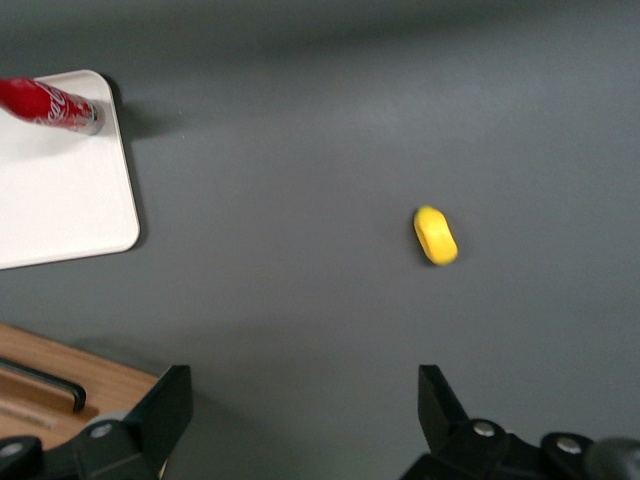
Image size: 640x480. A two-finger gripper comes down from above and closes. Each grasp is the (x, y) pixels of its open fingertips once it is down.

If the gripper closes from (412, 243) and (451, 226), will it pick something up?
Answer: Yes

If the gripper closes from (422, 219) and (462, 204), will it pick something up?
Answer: No

